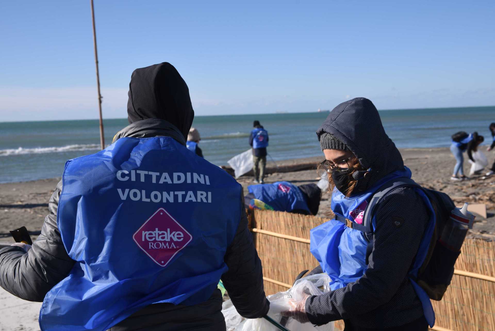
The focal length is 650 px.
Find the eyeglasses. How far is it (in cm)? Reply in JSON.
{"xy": [336, 166], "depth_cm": 209.1}
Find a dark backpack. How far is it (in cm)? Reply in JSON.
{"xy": [436, 251], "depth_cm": 197.0}
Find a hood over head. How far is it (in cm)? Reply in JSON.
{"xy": [364, 140], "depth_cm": 197.9}
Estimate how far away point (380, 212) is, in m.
1.909
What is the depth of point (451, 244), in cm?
194.6
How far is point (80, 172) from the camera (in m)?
1.622
